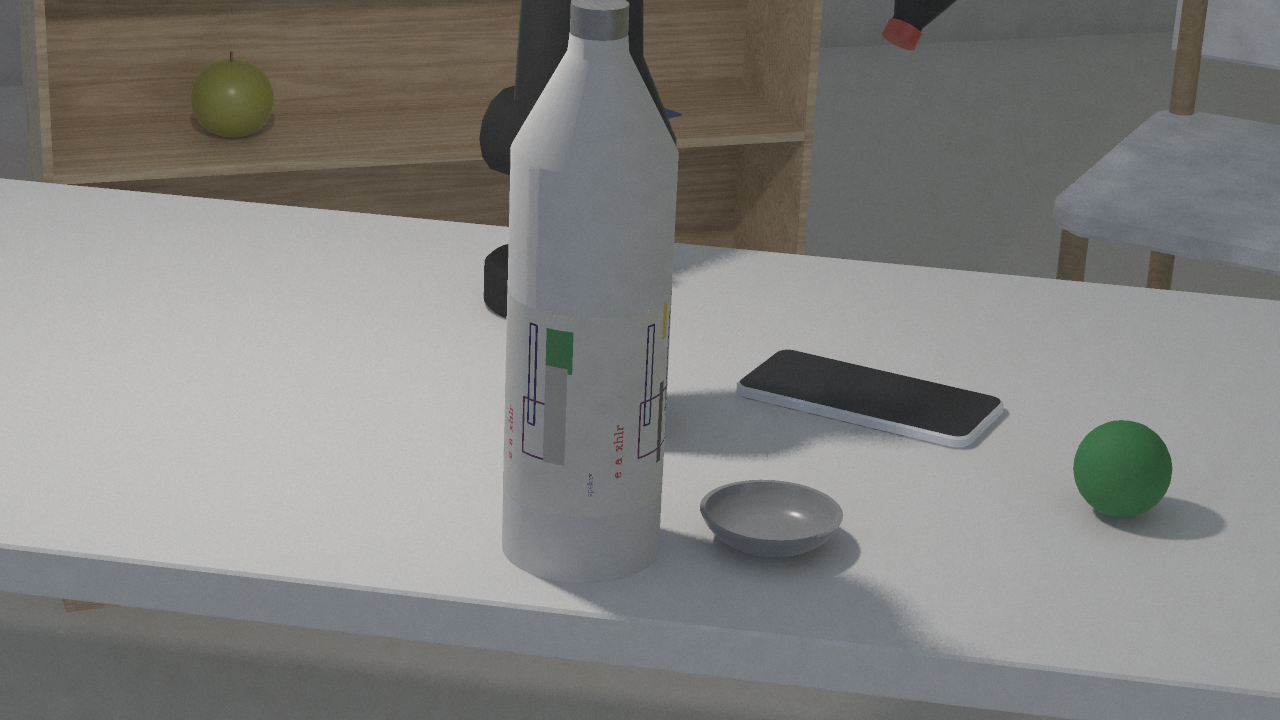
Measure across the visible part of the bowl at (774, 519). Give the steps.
Physical size ≈ 7.8 cm
Endpoints: (703, 519), (842, 519)
Size in pixels = 842 − 703 = 139 px
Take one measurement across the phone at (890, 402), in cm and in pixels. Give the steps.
Physical size ≈ 16.2 cm
Endpoints: (751, 371), (989, 425)
Size in pixels = √((989 − 751)² + (425 − 371)²) = 244 px
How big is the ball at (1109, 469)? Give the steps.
Physical size ≈ 5.6 cm
Endpoints: (1073, 469), (1171, 469)
Size in pixels = 1171 − 1073 = 98 px
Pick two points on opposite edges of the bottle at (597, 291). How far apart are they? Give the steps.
Physical size ≈ 8.7 cm
Endpoints: (507, 289), (671, 293)
Size in pixels = √((671 − 507)² + (293 − 289)²) = 164 px
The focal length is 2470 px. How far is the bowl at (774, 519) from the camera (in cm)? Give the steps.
Distance from the camera = focal length × physical size / size in pixels = 2470 × 7.8 / 139 = 138.6 cm
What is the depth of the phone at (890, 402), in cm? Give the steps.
Distance from the camera = focal length × physical size / size in pixels = 2470 × 16.2 / 244 = 164.0 cm
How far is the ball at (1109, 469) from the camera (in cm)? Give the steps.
Distance from the camera = focal length × physical size / size in pixels = 2470 × 5.6 / 98 = 141.1 cm
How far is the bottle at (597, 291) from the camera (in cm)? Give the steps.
Distance from the camera = focal length × physical size / size in pixels = 2470 × 8.7 / 164 = 131.0 cm
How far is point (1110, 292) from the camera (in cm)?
179.3
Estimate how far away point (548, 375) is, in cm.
129.8
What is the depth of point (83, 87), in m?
2.543
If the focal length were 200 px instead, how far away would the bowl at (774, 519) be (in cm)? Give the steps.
Distance from the camera = focal length × physical size / size in pixels = 200 × 7.8 / 139 = 11.2 cm
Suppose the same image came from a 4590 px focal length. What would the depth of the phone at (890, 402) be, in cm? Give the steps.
Distance from the camera = focal length × physical size / size in pixels = 4590 × 16.2 / 244 = 304.7 cm
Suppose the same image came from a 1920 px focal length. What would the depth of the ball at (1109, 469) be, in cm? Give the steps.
Distance from the camera = focal length × physical size / size in pixels = 1920 × 5.6 / 98 = 109.7 cm
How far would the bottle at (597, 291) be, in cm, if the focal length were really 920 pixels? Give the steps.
Distance from the camera = focal length × physical size / size in pixels = 920 × 8.7 / 164 = 48.8 cm
